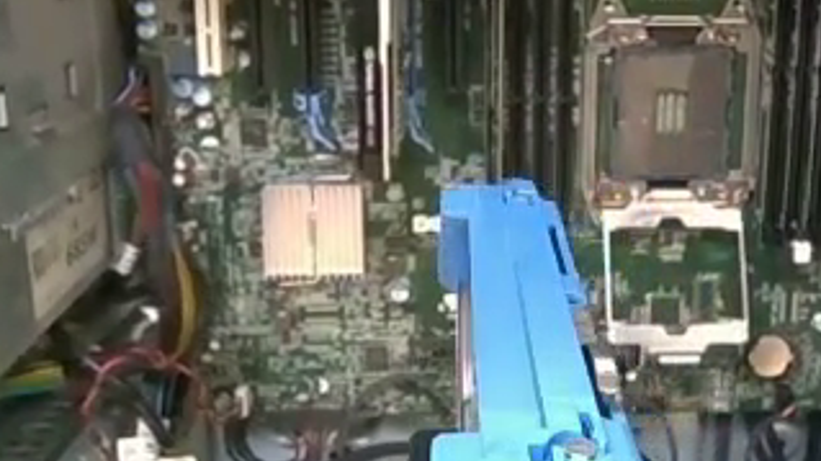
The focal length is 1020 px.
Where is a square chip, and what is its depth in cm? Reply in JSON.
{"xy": [670, 91], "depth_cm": 44.8}
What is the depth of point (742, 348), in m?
0.48
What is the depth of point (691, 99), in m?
0.45
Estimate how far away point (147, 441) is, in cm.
42.6
